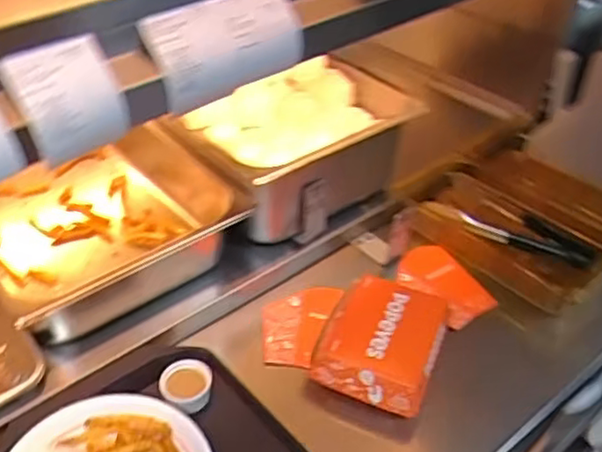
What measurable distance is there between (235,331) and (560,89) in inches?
26.24

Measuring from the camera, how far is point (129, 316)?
80.6 centimetres

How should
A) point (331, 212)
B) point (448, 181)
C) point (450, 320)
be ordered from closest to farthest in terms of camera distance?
point (450, 320) < point (331, 212) < point (448, 181)

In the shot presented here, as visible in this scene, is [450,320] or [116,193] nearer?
[450,320]

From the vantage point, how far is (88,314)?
0.773m

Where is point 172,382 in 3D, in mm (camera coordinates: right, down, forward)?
(-150, 182, 752)

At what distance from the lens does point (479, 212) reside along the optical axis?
107.5cm

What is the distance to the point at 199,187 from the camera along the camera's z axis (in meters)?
0.965

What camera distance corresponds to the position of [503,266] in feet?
3.125

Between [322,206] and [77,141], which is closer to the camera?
[77,141]

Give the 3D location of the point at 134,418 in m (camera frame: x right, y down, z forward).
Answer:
(-0.183, 0.212, 0.708)

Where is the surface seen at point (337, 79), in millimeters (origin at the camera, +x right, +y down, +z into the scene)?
(59, -233, 1043)

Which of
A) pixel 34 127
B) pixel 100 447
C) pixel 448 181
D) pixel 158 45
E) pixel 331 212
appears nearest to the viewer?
pixel 34 127

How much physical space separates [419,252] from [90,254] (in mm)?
476

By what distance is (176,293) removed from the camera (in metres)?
0.839

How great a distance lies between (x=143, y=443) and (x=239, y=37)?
42.6 cm

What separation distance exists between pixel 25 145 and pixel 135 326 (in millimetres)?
356

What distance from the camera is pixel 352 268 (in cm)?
95.8

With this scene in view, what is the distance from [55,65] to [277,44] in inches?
8.70

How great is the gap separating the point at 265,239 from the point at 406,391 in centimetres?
29.2

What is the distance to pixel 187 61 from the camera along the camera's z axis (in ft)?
1.907

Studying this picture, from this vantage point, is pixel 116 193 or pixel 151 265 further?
pixel 116 193

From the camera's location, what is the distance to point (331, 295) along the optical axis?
0.921m
